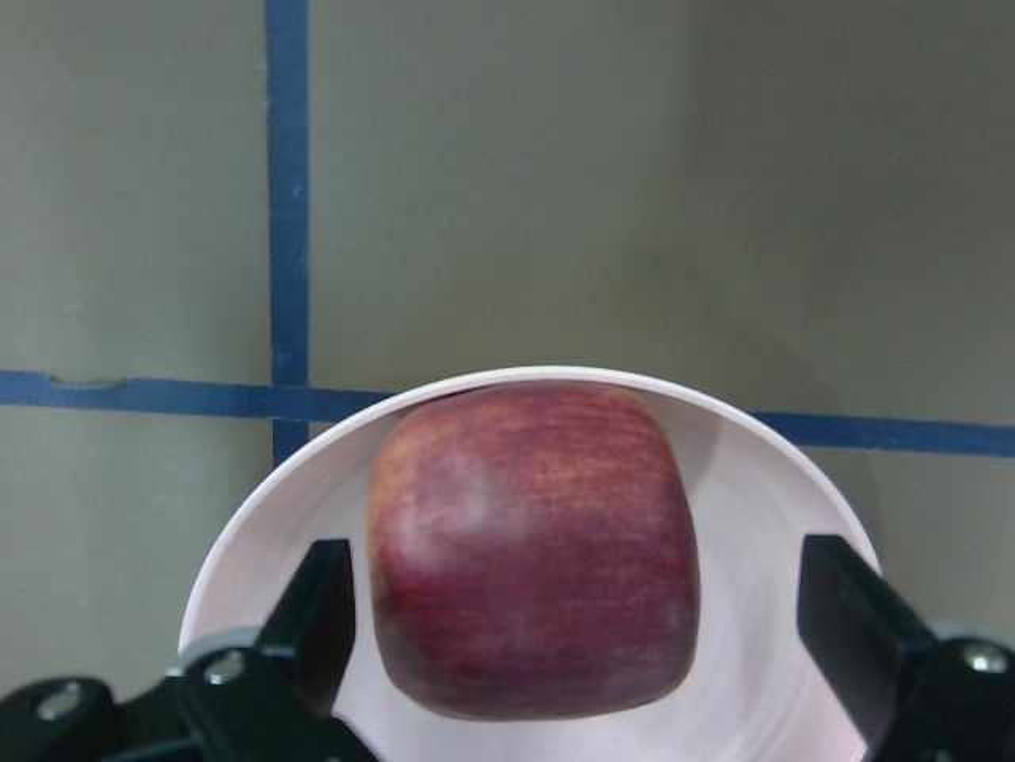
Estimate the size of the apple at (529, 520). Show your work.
Real size ≈ 6.8 cm
Opposite edges: (518, 384), (546, 717)
Apparent size = √((546 − 518)² + (717 − 384)²) = 334 px
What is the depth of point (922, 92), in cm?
18.7
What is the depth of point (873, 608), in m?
0.115
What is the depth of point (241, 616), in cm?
20.5
